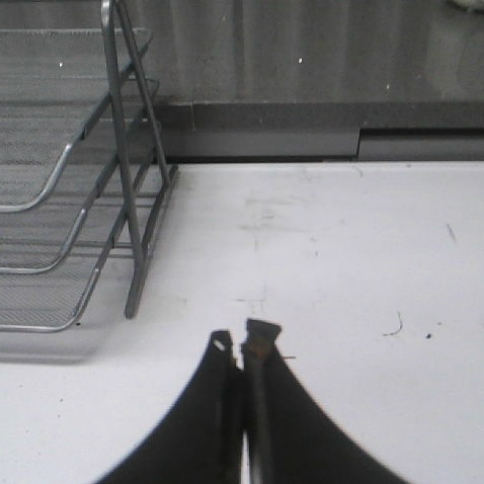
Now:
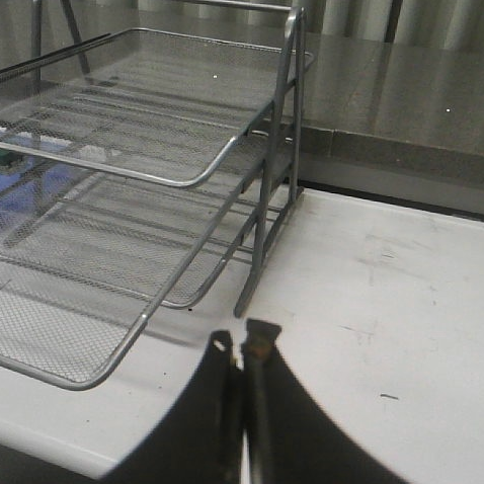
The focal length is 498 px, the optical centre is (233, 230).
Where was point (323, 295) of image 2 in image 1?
[212, 272]
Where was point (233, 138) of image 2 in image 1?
[68, 146]
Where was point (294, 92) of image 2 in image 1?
[135, 77]
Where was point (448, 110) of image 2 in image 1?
[300, 60]
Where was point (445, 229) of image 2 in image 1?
[317, 178]
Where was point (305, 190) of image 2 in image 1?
[179, 167]
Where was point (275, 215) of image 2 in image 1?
[152, 200]
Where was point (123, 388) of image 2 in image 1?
[18, 428]
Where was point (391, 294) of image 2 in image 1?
[276, 255]
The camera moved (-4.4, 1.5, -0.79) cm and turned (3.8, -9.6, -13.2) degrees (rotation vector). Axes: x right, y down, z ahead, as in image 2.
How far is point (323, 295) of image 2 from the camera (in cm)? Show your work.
Match in image 1: (212, 272)
Lens distortion: small
Without the rotation = (212, 272) rotated by (-3.8, 9.6, 13.2) degrees = (282, 309)
Disparity in x = 282 - 323 = -41 px
Pixels from centre = 282 - 233 = 49 px
Depth = (focal length * move right - pixels from centre * move ahead) / disparity = (498 * (-4.4) - 49 * (-0.79)) / (-41) = (-2191.2 - (-38.71)) / (-41) = -2152.49 / (-41) = 52.5 cm
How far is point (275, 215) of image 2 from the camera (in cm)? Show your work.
Match in image 1: (152, 200)
Lens distortion: small
Without the rotation = (152, 200) rotated by (-3.8, 9.6, 13.2) degrees = (241, 225)
Disparity in x = 241 - 275 = -34 px
Pixels from centre = 241 - 233 = 8 px
Depth = (focal length * move right - pixels from centre * move ahead) / disparity = (498 * (-4.4) - 8 * (-0.79)) / (-34) = (-2191.2 - (-6.32)) / (-34) = -2184.88 / (-34) = 64.3 cm
